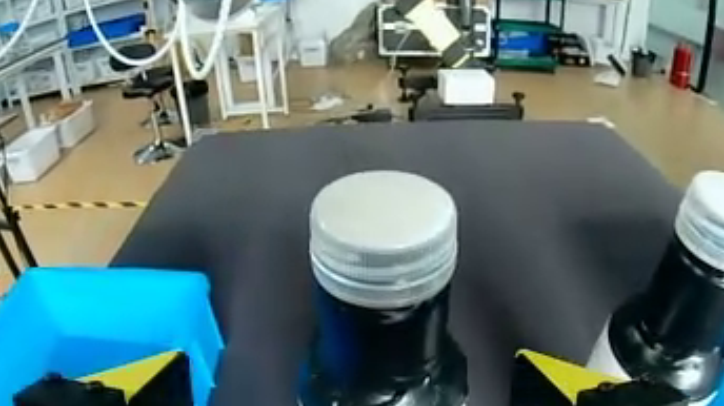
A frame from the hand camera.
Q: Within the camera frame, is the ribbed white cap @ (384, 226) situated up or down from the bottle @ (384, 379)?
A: Up
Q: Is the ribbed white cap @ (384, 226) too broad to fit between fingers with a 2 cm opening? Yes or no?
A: Yes
